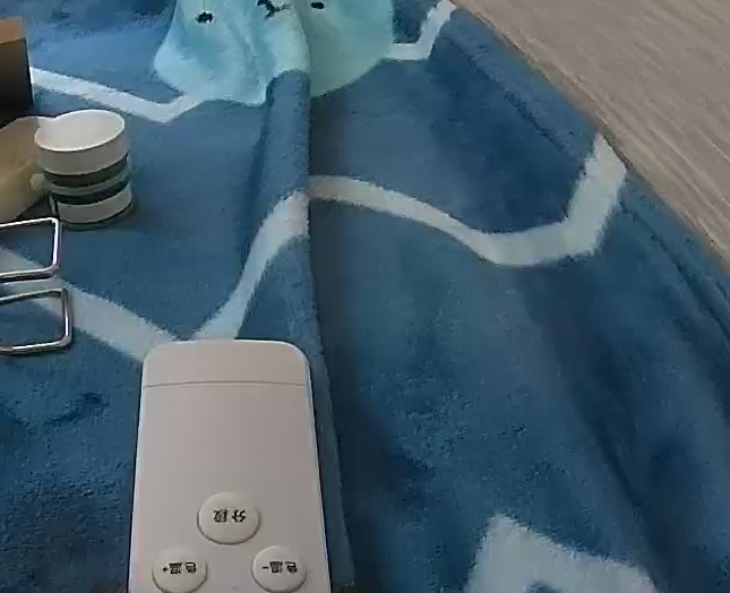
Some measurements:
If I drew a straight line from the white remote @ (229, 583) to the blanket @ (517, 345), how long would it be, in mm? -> Best guess: 126 mm.
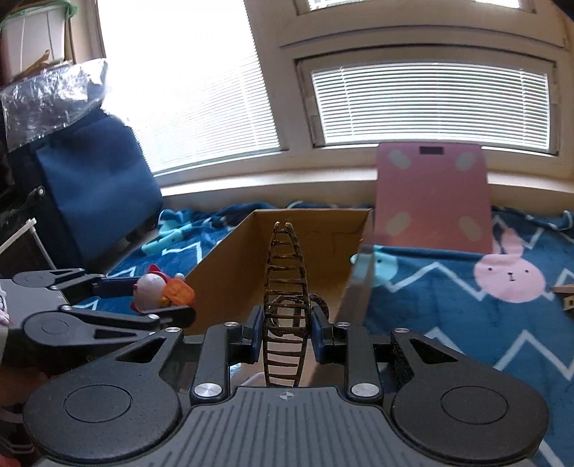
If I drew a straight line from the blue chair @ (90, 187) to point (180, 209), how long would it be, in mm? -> Best guess: 322 mm.
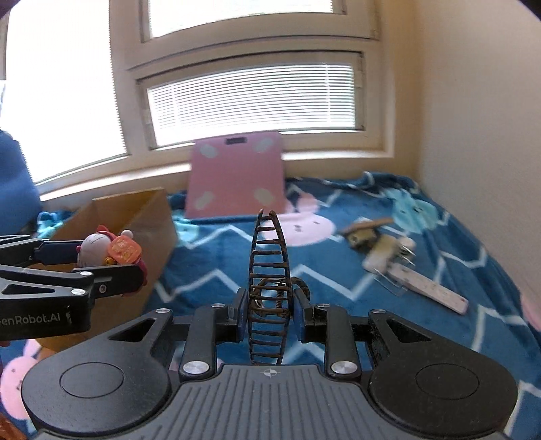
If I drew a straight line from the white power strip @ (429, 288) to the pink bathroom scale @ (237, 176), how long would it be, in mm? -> Best guess: 516 mm.
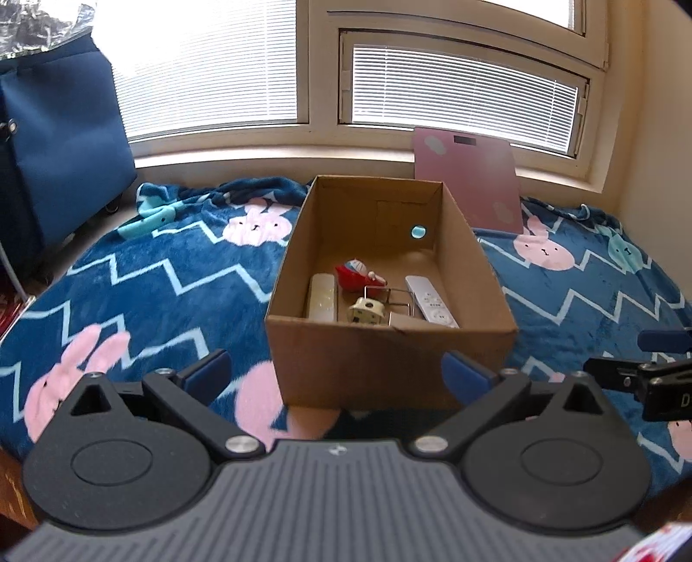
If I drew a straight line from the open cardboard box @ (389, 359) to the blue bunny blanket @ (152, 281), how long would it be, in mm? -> Best guess: 431 mm.
